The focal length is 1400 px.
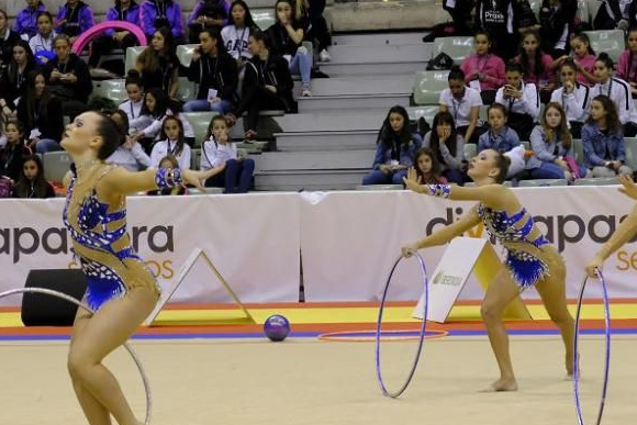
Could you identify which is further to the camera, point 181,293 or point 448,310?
point 181,293

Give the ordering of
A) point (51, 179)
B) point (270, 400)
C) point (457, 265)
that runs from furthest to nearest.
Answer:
point (51, 179) > point (457, 265) > point (270, 400)

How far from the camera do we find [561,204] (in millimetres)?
13435

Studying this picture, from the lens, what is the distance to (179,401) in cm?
834

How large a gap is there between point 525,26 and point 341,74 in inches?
109

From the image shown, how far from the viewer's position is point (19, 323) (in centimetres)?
1322

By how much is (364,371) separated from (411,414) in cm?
183

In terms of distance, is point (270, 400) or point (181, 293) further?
point (181, 293)

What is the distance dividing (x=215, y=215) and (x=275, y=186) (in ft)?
9.10

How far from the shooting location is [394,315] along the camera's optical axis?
1286cm

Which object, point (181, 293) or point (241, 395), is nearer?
point (241, 395)

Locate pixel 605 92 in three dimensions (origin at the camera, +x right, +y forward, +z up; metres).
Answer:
(3.17, 15.39, 1.32)

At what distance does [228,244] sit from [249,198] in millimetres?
508

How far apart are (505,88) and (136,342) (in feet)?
19.5

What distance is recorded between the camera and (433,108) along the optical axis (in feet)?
54.5

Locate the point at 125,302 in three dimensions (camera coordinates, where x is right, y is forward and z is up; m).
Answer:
(-0.87, 6.32, -0.41)

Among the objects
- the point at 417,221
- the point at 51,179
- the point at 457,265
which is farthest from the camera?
the point at 51,179

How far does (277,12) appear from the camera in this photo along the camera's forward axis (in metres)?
17.8

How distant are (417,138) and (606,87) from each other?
2159 millimetres

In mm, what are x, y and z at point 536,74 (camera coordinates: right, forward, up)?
(2537, 16260, 1610)

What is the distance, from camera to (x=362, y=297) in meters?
14.0

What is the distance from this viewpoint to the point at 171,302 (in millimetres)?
14178

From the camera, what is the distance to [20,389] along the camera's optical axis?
8949 millimetres
